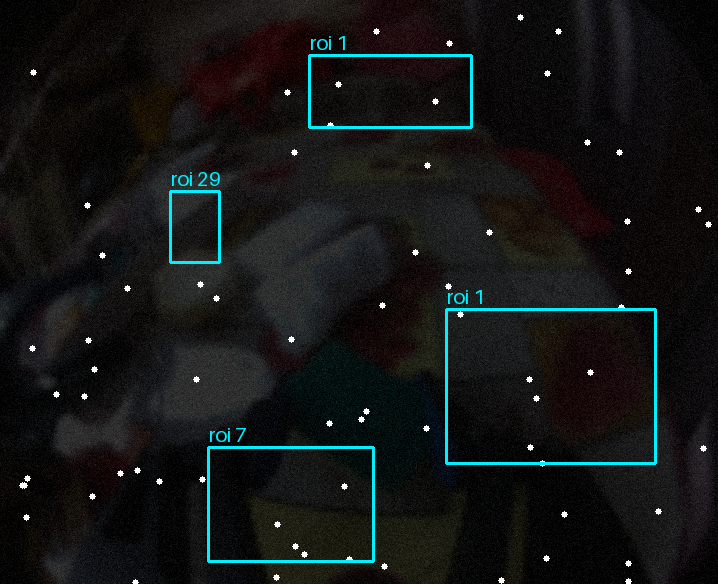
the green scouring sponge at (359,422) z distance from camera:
92 mm
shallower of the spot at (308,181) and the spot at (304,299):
the spot at (304,299)
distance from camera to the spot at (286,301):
140 mm
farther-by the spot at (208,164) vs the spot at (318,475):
305 mm
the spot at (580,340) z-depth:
128 mm
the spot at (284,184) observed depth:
321 mm
